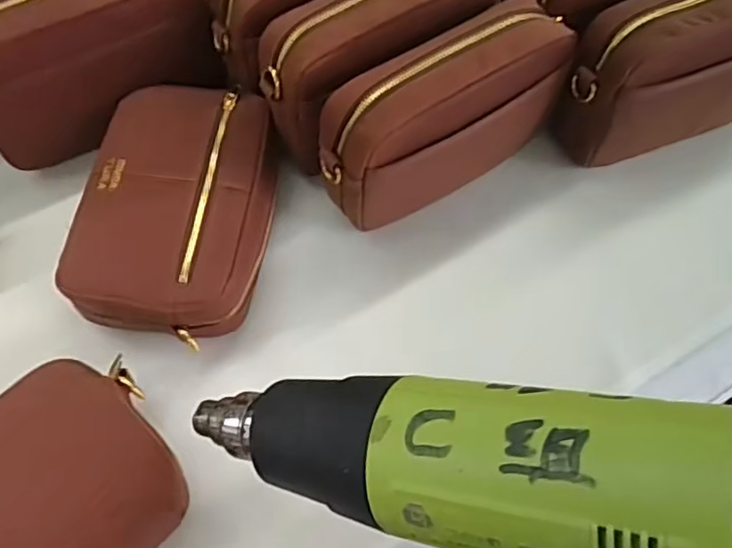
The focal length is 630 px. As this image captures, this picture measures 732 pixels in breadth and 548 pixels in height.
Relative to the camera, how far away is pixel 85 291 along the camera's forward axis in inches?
15.90

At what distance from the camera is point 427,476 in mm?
244

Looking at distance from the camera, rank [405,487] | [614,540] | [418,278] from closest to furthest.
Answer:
[614,540] < [405,487] < [418,278]

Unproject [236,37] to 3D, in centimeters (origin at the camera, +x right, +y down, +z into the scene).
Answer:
(-9.6, -17.4, 46.0)

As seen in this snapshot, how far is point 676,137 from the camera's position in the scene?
494 mm

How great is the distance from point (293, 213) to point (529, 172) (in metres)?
0.19

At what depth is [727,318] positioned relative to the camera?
449 mm

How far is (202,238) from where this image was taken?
42.4 centimetres

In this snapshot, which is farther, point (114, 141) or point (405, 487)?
point (114, 141)

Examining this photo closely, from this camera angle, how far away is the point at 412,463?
0.25m

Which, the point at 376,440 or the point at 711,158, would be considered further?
the point at 711,158

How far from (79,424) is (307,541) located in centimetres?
15.3

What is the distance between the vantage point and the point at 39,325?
461 millimetres

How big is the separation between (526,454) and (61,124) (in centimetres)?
42.8

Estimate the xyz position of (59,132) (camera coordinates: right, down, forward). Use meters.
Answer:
(-0.239, -0.111, 0.486)

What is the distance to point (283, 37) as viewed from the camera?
0.42 meters

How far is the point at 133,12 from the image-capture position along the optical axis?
0.44 meters

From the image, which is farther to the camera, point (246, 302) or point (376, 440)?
point (246, 302)

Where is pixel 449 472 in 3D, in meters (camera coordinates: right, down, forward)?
(0.031, 0.075, 0.240)

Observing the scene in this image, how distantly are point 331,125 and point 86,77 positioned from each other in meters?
0.19

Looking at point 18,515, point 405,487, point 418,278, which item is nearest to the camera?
point 405,487

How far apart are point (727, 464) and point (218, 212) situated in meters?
0.34

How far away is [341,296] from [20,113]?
0.27 meters
